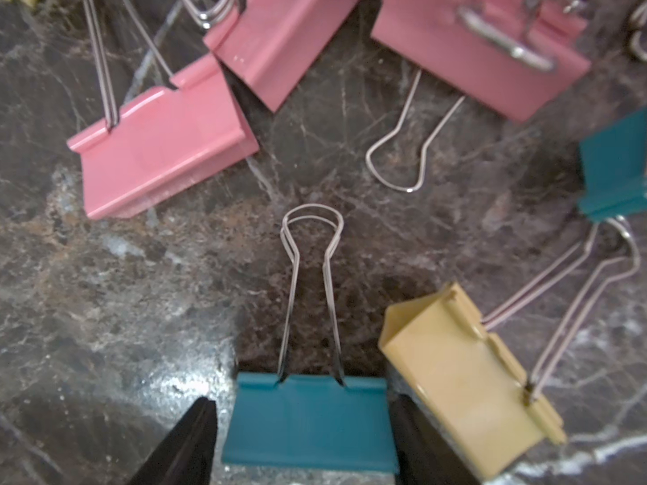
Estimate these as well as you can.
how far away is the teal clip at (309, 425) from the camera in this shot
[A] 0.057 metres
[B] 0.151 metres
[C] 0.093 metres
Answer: C
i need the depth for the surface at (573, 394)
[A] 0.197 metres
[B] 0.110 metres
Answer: B
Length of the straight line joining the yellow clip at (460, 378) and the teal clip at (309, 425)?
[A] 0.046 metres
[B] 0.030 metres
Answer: A
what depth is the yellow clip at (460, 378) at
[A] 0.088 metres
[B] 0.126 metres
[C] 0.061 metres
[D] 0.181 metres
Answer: A
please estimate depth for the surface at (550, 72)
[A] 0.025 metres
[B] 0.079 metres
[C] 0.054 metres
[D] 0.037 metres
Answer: B
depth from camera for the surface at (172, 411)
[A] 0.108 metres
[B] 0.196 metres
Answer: A
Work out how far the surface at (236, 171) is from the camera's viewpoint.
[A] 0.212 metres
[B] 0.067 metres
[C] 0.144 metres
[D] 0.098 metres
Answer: D
